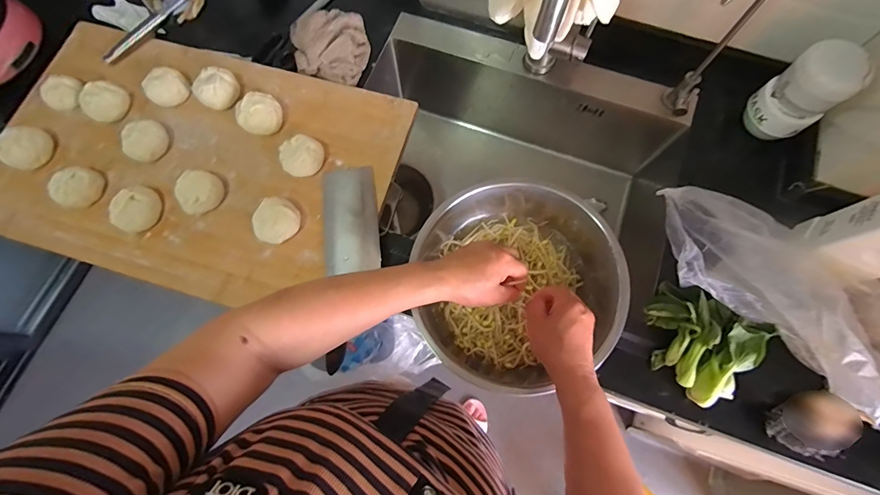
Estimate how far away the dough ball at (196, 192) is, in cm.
57.2
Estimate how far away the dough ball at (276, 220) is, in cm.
55.3
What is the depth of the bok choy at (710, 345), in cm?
51.4
